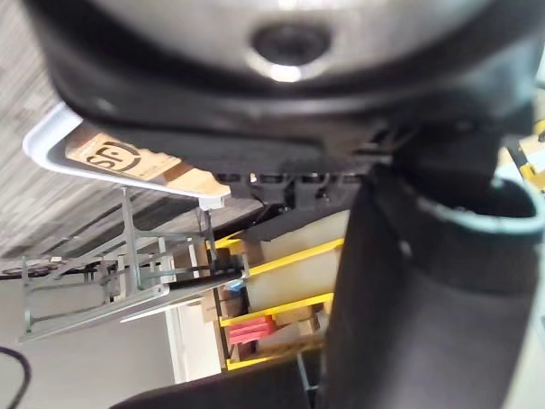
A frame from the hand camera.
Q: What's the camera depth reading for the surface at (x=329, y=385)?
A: 2.4 in
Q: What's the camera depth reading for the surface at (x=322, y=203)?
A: 4.3 in
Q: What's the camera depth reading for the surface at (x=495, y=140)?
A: 1.7 in
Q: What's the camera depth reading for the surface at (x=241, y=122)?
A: 1.9 in
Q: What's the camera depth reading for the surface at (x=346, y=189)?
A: 3.8 in
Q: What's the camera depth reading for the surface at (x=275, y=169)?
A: 2.9 in
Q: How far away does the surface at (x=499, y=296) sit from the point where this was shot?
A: 1.5 in
